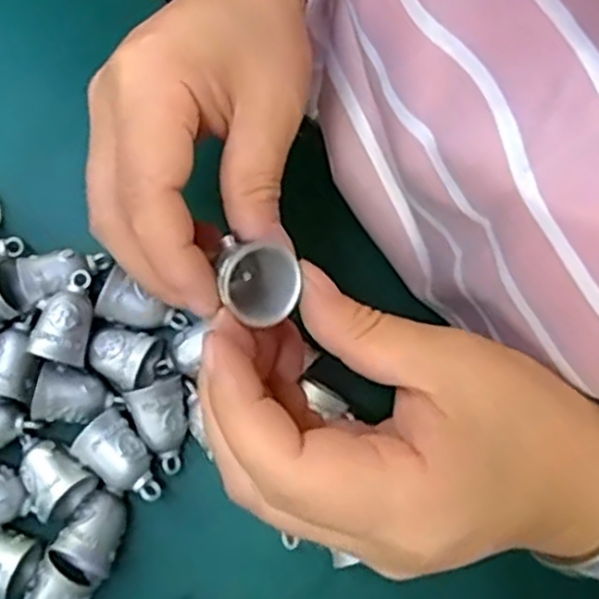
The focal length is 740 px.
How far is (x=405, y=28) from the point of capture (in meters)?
0.235

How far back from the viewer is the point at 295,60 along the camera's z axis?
0.776ft

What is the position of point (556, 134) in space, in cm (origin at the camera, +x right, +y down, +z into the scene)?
(7.2, -4.8, 20.8)

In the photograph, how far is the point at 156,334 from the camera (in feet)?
1.014

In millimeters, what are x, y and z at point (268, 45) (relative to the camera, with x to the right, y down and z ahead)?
(-10, -84, 231)

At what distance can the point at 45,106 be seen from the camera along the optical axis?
32.9cm

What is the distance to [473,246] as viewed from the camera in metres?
0.252

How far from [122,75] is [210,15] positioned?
1.41 inches

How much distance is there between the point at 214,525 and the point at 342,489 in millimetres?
141

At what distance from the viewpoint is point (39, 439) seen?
30.6 cm

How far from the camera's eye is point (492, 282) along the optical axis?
249 mm

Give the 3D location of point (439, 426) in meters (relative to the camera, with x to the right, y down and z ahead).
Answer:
(0.036, 0.031, 0.203)

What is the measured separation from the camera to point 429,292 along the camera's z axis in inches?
11.79

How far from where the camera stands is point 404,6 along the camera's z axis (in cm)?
23.1

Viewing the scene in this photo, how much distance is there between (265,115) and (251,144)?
0.011 meters
